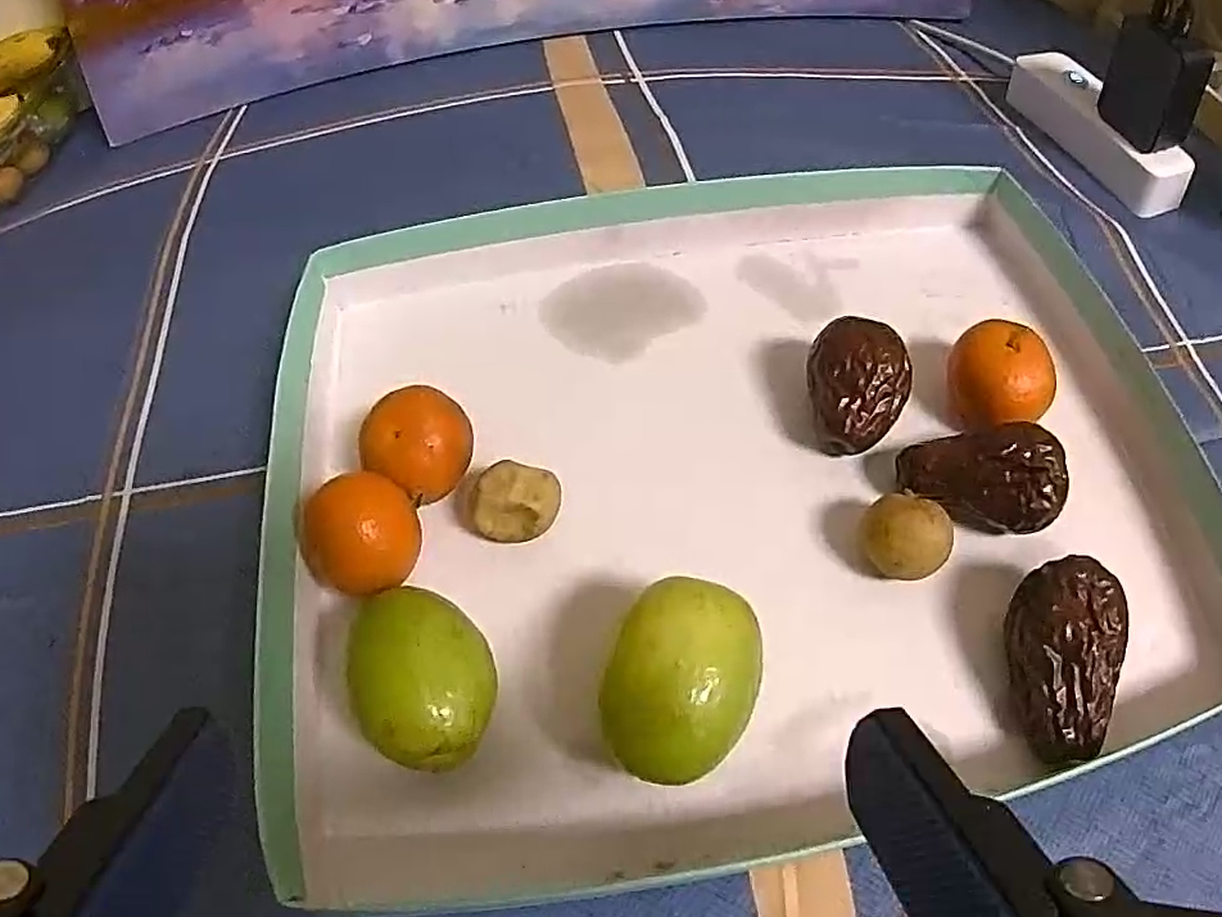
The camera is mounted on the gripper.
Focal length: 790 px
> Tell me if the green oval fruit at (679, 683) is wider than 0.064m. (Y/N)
N.
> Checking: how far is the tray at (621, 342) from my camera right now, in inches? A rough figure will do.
Depth: 11in.
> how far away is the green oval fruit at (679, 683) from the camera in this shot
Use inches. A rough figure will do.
Roughly 7in from the viewpoint.
